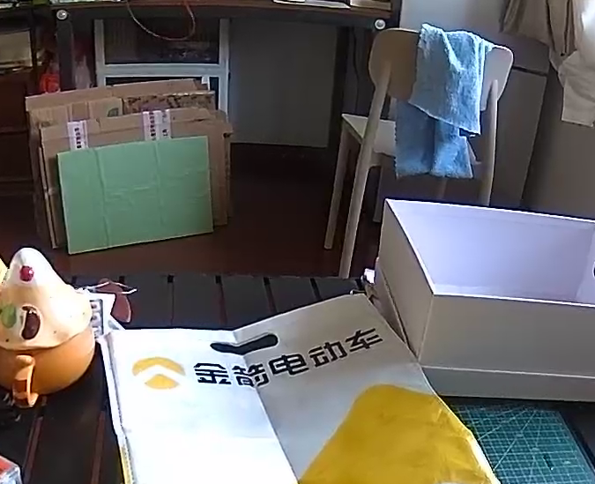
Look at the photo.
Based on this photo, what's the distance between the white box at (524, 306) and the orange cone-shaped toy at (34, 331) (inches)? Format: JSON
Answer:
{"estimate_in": 17.6}
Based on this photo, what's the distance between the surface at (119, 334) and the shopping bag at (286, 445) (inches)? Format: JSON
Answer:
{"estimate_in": 8.4}
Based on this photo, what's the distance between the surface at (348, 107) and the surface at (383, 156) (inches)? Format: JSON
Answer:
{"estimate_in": 32.8}
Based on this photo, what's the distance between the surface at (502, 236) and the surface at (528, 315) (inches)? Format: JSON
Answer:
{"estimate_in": 8.3}
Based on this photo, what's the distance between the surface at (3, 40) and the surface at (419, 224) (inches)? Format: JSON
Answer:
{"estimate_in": 67.5}
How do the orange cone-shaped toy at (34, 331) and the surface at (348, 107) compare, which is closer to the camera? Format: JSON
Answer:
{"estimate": "orange cone-shaped toy at (34, 331)"}
